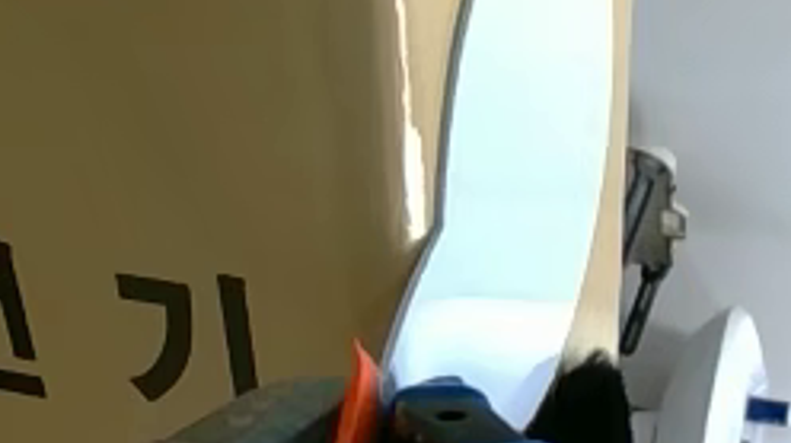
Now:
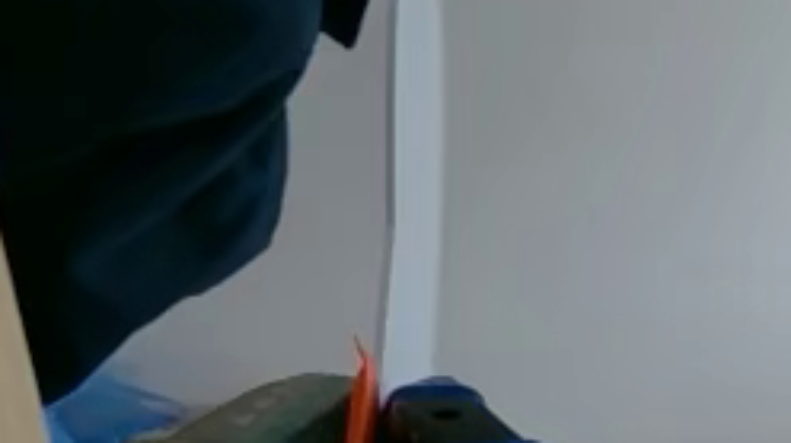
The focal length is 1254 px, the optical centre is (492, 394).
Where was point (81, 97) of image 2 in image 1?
out of view
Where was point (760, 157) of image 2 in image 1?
out of view
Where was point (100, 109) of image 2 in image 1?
out of view
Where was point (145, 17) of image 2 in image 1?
out of view
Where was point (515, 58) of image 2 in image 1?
out of view
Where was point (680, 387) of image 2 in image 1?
out of view
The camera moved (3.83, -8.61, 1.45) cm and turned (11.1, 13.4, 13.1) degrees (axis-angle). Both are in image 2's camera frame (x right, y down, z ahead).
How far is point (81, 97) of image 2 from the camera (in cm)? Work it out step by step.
Match in image 1: out of view, so can't triangulate
Estimated depth ~ 50.4 cm
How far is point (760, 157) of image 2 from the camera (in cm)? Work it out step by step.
Match in image 1: out of view, so can't triangulate
Estimated depth ~ 160.5 cm
